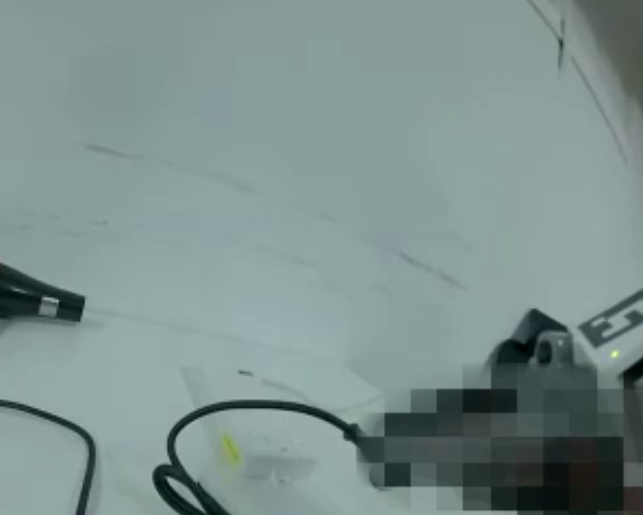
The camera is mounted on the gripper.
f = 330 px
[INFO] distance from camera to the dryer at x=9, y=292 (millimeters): 345
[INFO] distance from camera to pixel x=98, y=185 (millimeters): 529
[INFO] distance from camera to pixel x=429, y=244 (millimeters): 943
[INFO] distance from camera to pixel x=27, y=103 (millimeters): 449
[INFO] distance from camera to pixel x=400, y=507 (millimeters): 312
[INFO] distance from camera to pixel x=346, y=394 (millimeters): 617
